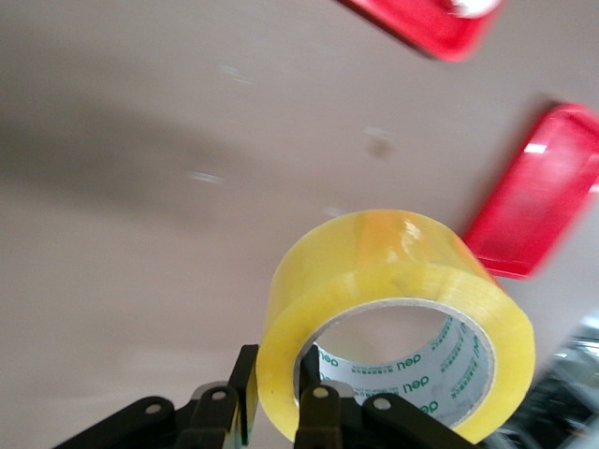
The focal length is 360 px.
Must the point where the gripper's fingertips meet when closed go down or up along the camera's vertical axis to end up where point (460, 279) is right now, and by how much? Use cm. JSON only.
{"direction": "up", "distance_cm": 4.5}

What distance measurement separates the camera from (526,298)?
3.018 feet

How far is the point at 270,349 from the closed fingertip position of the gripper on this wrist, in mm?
33

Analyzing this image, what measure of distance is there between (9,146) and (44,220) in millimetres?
88

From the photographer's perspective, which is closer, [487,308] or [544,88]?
[487,308]

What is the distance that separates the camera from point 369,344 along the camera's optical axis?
2.496 feet

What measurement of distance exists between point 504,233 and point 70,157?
2.442 feet

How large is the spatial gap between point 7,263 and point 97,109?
0.706ft

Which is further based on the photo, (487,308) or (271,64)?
(271,64)

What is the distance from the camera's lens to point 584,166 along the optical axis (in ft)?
2.304

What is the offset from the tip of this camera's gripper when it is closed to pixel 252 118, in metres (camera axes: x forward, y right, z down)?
(0.272, -0.050, -0.195)

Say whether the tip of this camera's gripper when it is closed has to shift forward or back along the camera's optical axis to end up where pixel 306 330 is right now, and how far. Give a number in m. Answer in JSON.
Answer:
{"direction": "back", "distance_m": 0.032}

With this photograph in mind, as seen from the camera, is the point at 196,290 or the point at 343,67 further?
the point at 196,290

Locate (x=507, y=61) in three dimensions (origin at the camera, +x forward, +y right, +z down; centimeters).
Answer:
(52.4, 29.9, -24.4)

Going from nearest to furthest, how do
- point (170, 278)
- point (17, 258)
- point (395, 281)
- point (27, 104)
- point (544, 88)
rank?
point (395, 281)
point (27, 104)
point (17, 258)
point (170, 278)
point (544, 88)

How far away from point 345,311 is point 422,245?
3.7 centimetres

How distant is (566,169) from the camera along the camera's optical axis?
69.1 centimetres

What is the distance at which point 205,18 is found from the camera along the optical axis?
36.6 centimetres

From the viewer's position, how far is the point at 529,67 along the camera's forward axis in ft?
1.785

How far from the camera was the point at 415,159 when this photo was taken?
55.6 cm

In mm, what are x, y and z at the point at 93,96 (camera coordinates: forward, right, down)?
(366, -213, -134)

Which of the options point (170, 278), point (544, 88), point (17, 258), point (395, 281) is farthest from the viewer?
point (544, 88)

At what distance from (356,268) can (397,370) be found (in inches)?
3.86

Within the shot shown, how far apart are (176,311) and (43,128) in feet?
0.974

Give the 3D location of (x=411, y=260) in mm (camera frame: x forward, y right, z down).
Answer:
(122, 37, 11)

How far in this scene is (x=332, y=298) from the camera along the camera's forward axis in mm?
126

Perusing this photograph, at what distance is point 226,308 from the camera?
57.6cm
